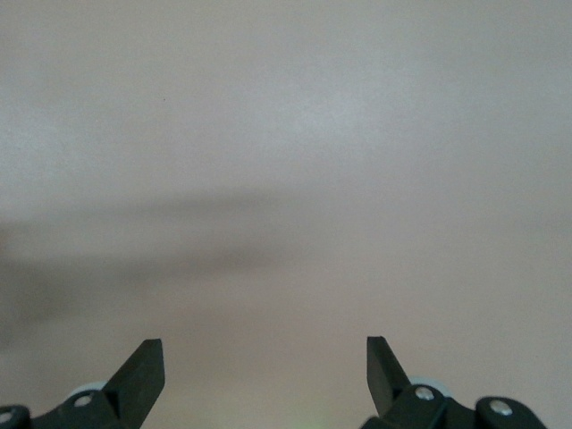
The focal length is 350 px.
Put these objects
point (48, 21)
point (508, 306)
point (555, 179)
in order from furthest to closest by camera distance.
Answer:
point (508, 306)
point (555, 179)
point (48, 21)

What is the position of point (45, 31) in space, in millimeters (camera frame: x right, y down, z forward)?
(-366, -277, 516)

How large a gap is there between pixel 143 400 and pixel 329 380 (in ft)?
1.93

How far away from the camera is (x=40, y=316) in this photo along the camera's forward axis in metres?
0.60

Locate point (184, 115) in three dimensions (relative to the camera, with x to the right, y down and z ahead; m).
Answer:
(-0.165, -0.159, 0.549)

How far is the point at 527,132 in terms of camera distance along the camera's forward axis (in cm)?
57.1

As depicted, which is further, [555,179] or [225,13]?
[555,179]

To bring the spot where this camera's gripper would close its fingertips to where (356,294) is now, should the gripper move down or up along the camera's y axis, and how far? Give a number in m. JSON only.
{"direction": "down", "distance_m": 0.081}

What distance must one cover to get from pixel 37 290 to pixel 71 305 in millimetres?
61

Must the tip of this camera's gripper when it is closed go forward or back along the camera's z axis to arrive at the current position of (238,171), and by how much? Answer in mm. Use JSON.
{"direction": "forward", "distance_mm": 406}

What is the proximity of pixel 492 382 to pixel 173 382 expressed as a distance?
0.61 meters

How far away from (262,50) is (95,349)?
1.939 feet

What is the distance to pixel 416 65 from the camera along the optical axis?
1.794 feet

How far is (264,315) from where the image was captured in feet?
2.04

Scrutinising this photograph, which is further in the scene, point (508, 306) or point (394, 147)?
point (508, 306)

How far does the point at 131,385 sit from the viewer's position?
0.391 feet

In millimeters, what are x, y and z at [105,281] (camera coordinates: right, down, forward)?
(-317, 115, 597)

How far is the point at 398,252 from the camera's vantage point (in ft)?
1.99

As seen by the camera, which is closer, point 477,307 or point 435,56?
point 435,56

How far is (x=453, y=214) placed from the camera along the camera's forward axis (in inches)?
23.41

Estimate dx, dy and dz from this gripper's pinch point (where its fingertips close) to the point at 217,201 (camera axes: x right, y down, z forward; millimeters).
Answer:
(-107, -84, 415)

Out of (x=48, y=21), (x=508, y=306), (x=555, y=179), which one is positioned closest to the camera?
(x=48, y=21)

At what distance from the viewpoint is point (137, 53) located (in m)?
0.53

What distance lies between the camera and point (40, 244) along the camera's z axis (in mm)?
579

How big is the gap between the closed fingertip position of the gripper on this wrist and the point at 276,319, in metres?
0.48

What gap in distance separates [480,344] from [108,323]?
0.69 meters

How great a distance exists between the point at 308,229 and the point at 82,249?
0.39m
